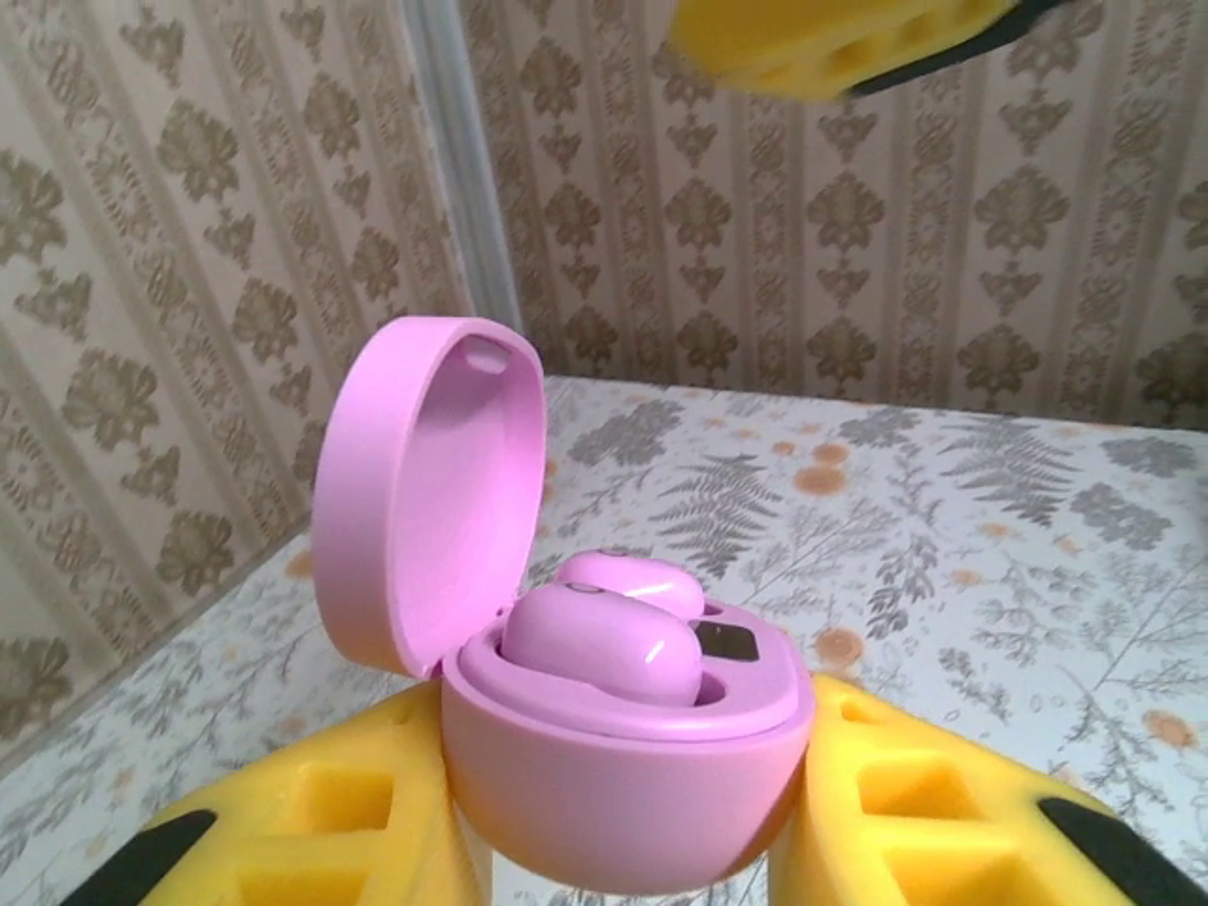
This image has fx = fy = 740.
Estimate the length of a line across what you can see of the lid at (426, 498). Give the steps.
True span ≈ 3.7 cm
Edge pixels: (392, 671), (462, 319)
Span in pixels = √((462 − 392)² + (671 − 319)²) = 359 px
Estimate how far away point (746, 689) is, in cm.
7.2
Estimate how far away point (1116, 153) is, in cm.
55.1
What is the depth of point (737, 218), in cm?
70.4
